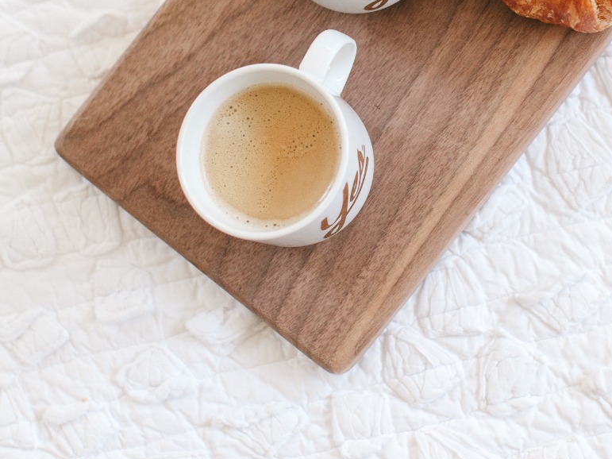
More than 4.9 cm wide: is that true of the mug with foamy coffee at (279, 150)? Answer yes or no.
Yes.
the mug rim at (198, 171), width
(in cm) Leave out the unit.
9.0
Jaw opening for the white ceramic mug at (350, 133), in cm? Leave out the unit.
9.8
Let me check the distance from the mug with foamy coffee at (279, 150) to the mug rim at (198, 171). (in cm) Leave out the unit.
4.4
